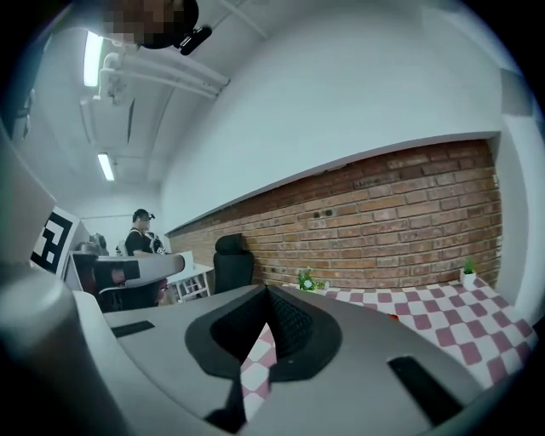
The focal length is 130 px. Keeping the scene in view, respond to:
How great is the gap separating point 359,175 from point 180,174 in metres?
2.407

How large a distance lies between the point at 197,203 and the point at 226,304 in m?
1.584

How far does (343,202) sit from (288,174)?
327 millimetres

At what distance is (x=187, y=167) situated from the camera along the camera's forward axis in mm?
1572

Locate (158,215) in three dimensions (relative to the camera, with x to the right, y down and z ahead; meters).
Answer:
(-3.301, -0.210, 3.130)

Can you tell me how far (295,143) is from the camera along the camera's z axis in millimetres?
607

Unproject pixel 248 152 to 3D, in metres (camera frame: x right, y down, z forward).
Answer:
(-0.149, -0.487, 0.822)

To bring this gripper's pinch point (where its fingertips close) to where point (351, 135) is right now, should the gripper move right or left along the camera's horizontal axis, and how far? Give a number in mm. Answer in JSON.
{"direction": "right", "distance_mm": 363}

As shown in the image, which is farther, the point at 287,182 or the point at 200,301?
the point at 287,182

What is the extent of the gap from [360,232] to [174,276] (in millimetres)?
1817

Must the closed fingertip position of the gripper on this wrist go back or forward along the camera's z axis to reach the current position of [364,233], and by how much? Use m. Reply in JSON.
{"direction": "forward", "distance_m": 0.459}

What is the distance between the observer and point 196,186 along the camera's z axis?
138.6 centimetres

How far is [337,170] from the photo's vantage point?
619mm

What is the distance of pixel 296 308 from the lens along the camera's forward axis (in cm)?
7.1

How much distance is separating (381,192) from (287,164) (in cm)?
50.0

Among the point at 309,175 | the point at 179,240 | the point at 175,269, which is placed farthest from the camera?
the point at 179,240

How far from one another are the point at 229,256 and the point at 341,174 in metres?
1.034

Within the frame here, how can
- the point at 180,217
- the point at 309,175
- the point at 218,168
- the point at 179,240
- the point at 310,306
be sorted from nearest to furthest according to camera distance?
1. the point at 310,306
2. the point at 309,175
3. the point at 218,168
4. the point at 180,217
5. the point at 179,240

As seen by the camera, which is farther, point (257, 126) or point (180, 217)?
point (180, 217)

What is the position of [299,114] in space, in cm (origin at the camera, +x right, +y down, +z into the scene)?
(16.1, -59.2, 57.1)

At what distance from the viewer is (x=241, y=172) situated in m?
0.878

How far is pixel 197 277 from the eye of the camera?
4.724 feet

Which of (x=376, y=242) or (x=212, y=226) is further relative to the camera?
(x=212, y=226)

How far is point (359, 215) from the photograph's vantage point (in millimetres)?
574

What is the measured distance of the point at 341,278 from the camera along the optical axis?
25.34 inches

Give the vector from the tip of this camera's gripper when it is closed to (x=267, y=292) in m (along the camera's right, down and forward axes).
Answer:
(0.005, 0.005, -0.007)

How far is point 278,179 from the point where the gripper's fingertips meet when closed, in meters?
0.662
